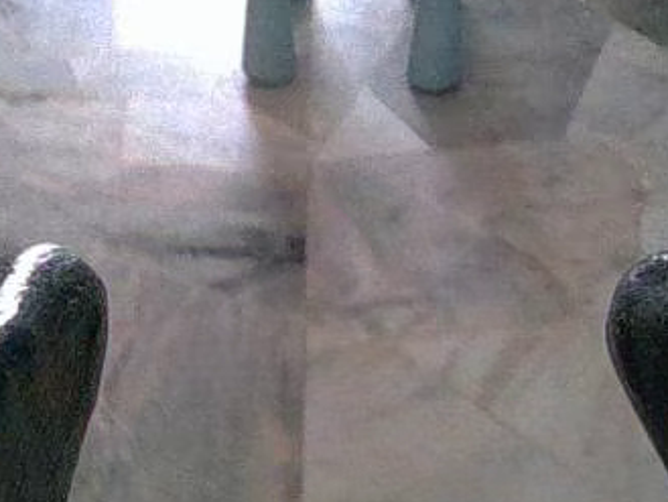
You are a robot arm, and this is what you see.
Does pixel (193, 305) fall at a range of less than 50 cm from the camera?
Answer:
no
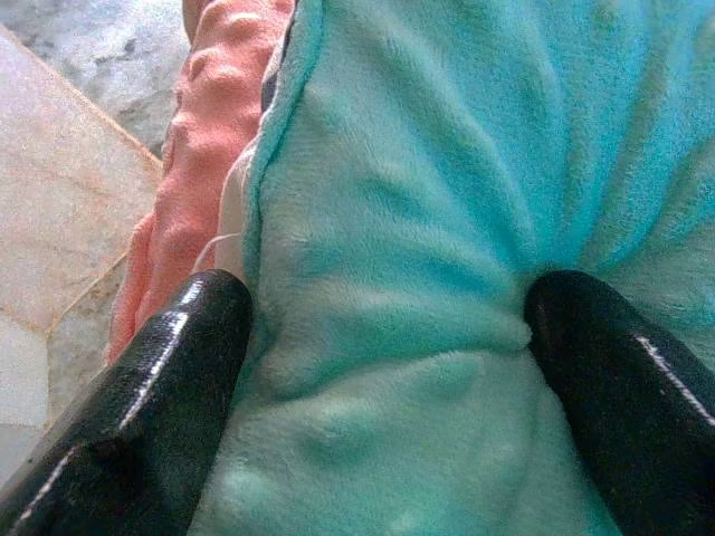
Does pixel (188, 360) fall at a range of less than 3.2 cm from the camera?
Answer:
no
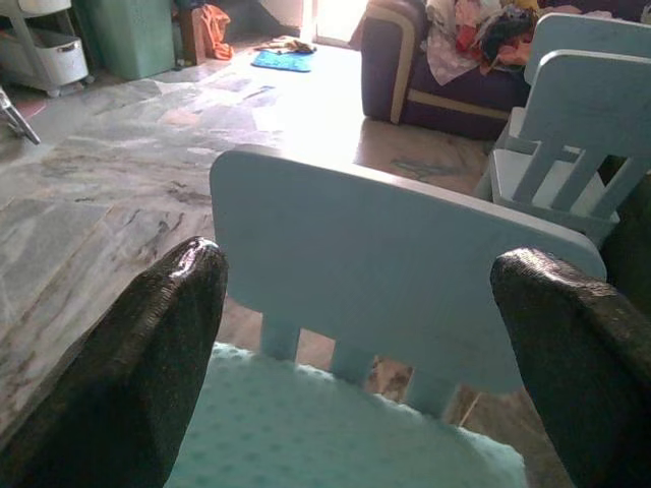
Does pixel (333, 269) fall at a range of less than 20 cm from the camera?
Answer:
no
